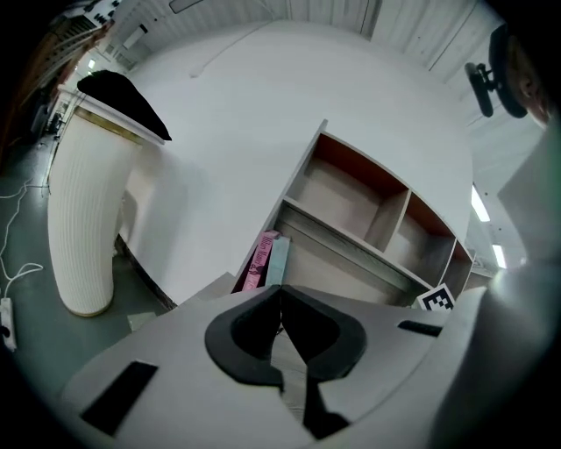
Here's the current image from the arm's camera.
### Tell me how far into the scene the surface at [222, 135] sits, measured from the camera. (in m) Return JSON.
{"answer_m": 0.495}

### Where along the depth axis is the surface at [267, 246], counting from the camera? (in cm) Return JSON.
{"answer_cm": 29.8}

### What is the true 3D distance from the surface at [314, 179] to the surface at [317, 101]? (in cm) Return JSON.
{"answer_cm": 37.9}

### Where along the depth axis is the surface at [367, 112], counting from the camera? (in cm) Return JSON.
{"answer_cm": 41.7}

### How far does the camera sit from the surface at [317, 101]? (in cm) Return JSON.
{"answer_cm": 44.4}

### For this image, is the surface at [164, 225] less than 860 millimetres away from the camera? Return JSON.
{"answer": true}

